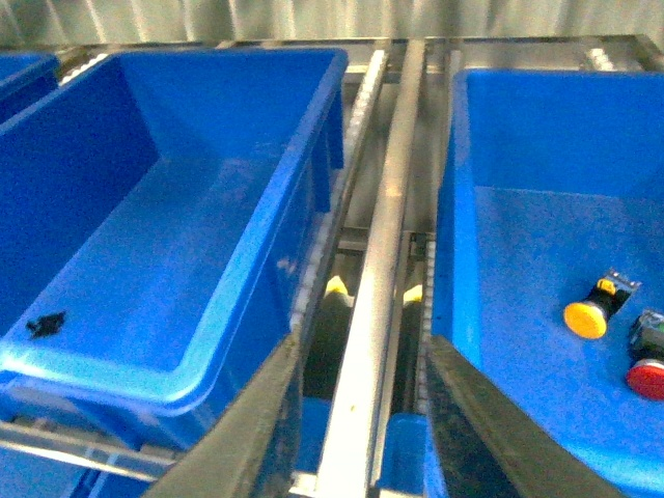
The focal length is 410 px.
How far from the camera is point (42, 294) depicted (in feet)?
1.647

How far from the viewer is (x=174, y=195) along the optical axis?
2.085 ft

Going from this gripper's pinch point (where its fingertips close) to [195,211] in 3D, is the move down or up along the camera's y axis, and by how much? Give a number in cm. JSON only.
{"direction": "up", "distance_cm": 8.6}

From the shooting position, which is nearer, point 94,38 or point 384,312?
point 384,312

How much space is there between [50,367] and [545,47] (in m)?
1.115

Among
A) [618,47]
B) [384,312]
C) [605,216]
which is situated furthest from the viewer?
[618,47]

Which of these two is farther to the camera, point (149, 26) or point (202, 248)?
point (149, 26)

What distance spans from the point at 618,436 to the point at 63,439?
19.24 inches

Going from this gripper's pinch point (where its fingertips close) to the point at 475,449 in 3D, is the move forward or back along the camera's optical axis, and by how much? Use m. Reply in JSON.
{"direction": "back", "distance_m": 0.028}

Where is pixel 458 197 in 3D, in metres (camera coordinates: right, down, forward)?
(0.098, -0.044, 0.321)

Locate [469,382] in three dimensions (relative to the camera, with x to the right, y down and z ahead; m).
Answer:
(0.026, 0.024, 0.078)

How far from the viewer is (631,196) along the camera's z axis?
561mm

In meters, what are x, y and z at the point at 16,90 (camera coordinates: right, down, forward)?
(-0.455, -0.236, 0.590)

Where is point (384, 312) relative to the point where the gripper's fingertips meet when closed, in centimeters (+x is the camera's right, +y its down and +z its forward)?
(4.5, 3.6, 31.5)

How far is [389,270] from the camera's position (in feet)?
1.493

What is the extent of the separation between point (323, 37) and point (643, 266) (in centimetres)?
85.9

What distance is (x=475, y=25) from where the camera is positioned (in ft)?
3.109

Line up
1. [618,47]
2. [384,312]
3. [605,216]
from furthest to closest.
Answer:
[618,47], [605,216], [384,312]

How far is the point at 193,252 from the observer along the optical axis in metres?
0.549

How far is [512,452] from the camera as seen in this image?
63 mm

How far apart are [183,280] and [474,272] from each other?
1.227 feet

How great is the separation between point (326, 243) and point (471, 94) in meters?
0.256

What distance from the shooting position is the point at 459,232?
290 mm

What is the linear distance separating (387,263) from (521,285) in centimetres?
15.4

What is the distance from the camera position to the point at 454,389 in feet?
0.257

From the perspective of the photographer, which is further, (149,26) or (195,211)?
(149,26)

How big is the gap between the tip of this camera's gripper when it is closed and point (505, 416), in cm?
3.8
